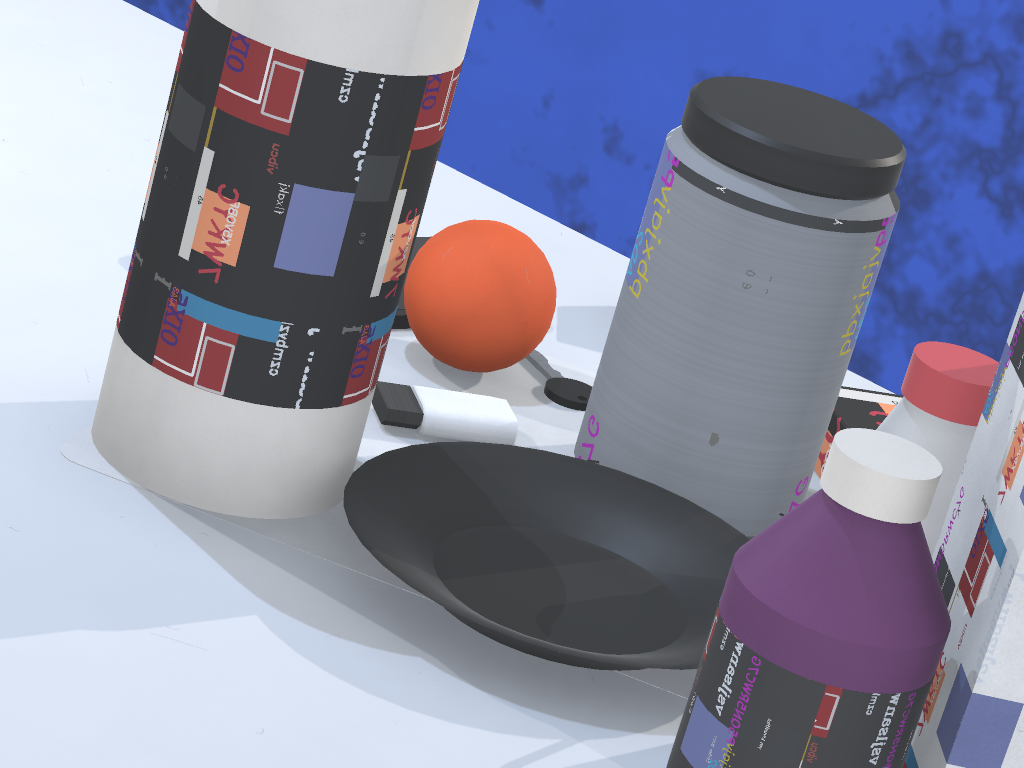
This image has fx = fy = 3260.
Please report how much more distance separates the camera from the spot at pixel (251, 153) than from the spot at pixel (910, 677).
about 14.1 centimetres

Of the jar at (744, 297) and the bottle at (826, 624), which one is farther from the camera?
the jar

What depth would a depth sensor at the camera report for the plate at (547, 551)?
about 108.1 centimetres

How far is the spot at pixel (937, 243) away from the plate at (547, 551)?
about 62.4 centimetres

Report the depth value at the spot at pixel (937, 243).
about 165.6 centimetres

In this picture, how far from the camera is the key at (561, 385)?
about 122.2 centimetres

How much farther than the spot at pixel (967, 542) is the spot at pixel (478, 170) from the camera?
about 91.8 centimetres

